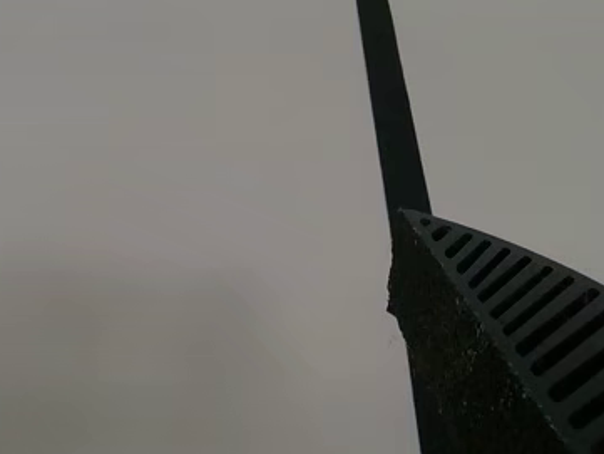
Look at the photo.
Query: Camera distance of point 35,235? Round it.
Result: 34 centimeters
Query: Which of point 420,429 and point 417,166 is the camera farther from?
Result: point 417,166
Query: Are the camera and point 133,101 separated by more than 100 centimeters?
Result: nope
